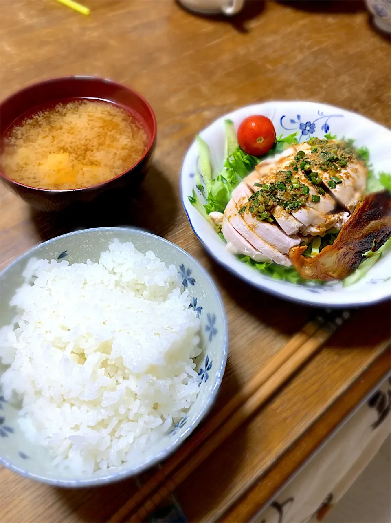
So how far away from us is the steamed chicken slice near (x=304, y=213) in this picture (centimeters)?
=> 35.8 centimeters
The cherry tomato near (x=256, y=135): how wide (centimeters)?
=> 2.7 centimeters
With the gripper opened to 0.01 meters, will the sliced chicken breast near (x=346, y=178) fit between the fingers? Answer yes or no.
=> no
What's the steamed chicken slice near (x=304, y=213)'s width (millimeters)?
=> 31 millimeters
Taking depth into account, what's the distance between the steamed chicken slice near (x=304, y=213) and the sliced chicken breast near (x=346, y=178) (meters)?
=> 0.044 meters
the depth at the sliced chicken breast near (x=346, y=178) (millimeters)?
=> 377 millimeters
